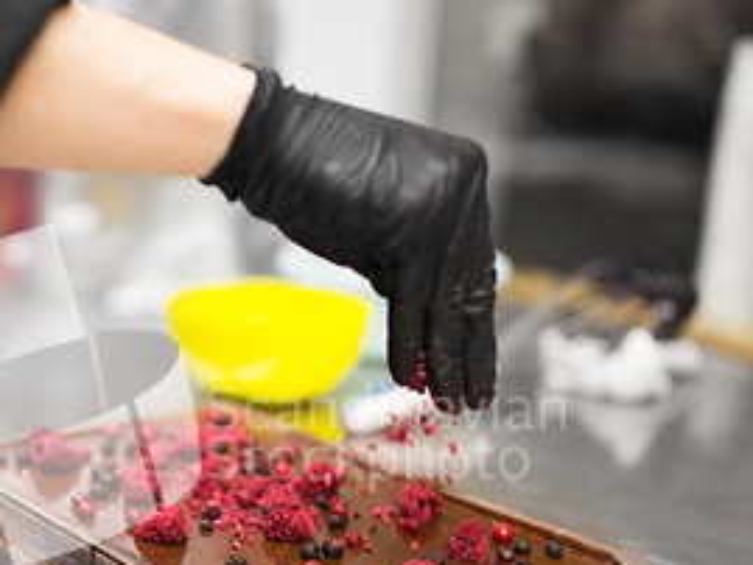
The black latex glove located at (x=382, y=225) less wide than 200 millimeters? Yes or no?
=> yes
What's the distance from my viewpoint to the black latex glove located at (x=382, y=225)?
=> It's 815 millimeters away.
